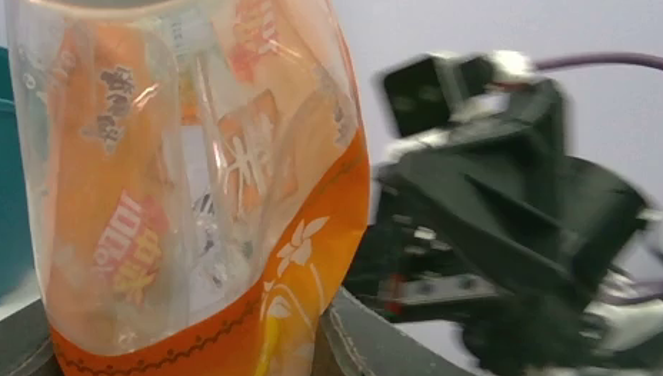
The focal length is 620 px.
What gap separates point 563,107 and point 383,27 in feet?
1.786

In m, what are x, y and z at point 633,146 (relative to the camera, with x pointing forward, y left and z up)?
(0.798, -0.354, 0.049)

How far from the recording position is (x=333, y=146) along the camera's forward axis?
0.304ft

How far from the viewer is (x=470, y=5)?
30.89 inches

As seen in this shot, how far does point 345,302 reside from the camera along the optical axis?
10.7 centimetres

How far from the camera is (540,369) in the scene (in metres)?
0.342

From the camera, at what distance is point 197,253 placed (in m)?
0.078

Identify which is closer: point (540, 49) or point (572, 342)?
point (572, 342)

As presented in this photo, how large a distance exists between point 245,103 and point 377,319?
42 millimetres

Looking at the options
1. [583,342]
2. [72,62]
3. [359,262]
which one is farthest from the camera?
[583,342]

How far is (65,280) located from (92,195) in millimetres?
12

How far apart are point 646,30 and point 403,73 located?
527mm

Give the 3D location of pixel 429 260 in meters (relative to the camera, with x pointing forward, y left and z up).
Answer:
(0.298, -0.044, -0.034)

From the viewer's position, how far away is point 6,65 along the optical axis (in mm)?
760

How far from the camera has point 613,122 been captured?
79.5 cm

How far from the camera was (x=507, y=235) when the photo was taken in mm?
240

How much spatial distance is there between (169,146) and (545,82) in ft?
0.804

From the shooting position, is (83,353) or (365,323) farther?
(365,323)

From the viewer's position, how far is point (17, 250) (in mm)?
697

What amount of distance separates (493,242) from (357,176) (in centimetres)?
14.1

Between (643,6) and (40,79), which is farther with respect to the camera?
(643,6)

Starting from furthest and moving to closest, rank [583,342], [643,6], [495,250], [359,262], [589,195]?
[643,6] > [583,342] > [589,195] > [359,262] > [495,250]

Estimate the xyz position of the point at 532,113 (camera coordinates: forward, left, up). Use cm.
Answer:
(26.9, -8.1, 3.0)
